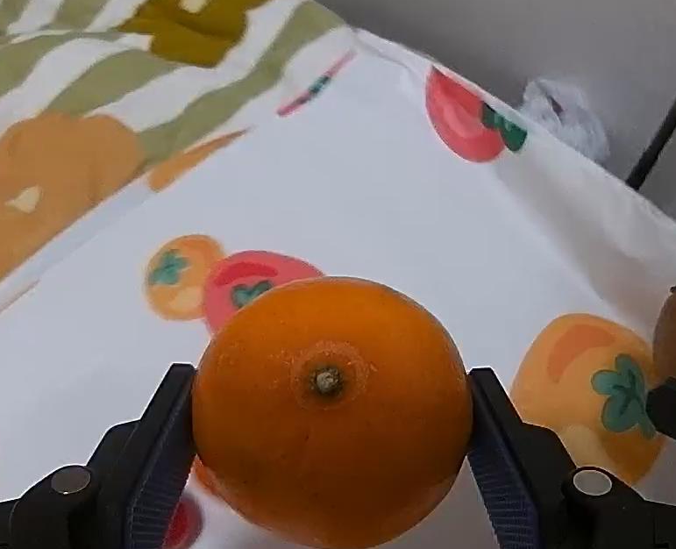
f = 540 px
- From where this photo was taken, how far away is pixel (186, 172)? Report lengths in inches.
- 11.9 inches.
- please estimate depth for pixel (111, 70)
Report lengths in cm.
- 58.5 centimeters.
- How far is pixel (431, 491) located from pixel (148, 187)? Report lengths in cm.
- 27.5 centimeters.
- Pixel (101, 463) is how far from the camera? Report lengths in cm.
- 8.0 centimeters.
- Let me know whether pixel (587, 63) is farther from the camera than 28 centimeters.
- Yep.
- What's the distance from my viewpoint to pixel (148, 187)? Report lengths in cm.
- 31.4 centimeters.
